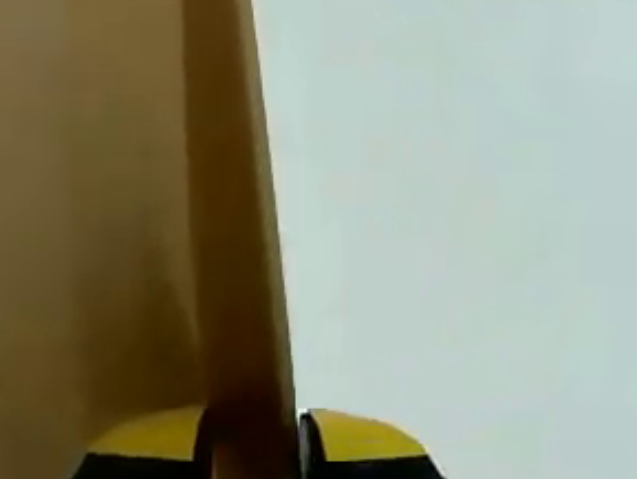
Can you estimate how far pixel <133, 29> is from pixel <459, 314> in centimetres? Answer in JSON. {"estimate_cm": 17.5}
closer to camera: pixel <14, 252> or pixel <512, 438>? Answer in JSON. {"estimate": "pixel <14, 252>"}
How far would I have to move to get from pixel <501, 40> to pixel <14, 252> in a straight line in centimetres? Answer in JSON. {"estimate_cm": 25.0}
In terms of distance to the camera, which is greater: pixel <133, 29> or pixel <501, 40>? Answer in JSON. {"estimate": "pixel <501, 40>"}
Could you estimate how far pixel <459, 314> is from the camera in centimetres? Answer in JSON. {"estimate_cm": 20.1}
